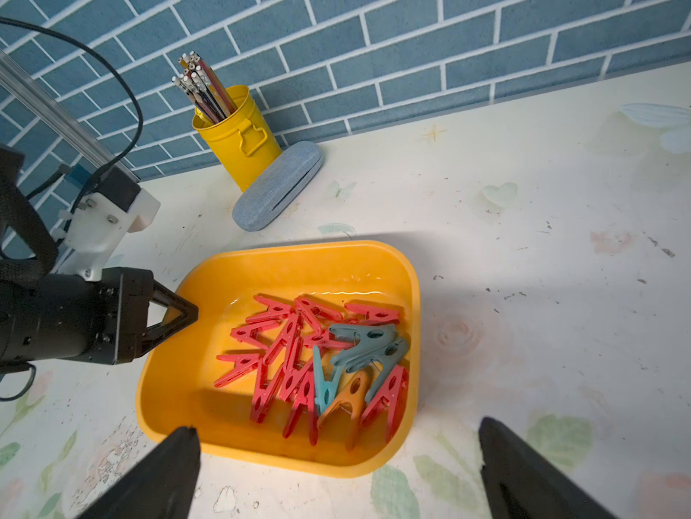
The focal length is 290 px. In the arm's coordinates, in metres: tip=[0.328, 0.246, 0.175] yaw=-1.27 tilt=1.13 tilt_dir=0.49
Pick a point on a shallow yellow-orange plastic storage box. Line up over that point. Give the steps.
Shallow yellow-orange plastic storage box: pixel (293, 249)
Spot straight below the gripper: (410, 471)
Offset right in the image: about -0.080 m
Offset up in the image: about 0.172 m
Image right, in the arm's axes = (cos(yaw), sin(yaw)) = (cos(-1.27), sin(-1.27)) = (0.296, -0.955)
Image up, in the arm's axes = (-sin(yaw), cos(yaw)) = (0.955, 0.296)
Move = offset right * image right + offset up * image up = -0.080 * (0.296, -0.955) + 0.172 * (0.955, 0.296) = (0.141, 0.127) m
Goal = tip + move = (0.328, 0.246) + (0.141, 0.127) = (0.469, 0.373) m
Distance to move = sqrt(0.141^2 + 0.127^2) = 0.190 m
Lined up before the move (within 0.02 m)? 0.190 >= 0.02, so no
